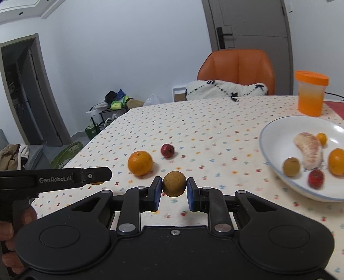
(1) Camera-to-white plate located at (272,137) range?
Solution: The distance between the lens and the white plate located at (272,137) is 0.229 m.
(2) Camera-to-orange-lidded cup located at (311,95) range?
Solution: The distance between the lens and the orange-lidded cup located at (311,95) is 0.282 m.
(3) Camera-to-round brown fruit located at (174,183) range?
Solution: The distance between the lens and the round brown fruit located at (174,183) is 0.126 m.
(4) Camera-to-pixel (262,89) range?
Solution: The distance between the lens and pixel (262,89) is 0.698 m.
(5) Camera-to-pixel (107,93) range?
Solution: The distance between the lens and pixel (107,93) is 1.894 m.
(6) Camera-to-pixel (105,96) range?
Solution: The distance between the lens and pixel (105,96) is 1.909 m.
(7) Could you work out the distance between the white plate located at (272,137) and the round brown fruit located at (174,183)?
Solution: Taking depth into account, the white plate located at (272,137) and the round brown fruit located at (174,183) are 0.193 m apart.
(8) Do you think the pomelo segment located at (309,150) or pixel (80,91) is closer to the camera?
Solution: Of pixel (80,91) and the pomelo segment located at (309,150), the one nearer the lens is the pomelo segment located at (309,150).
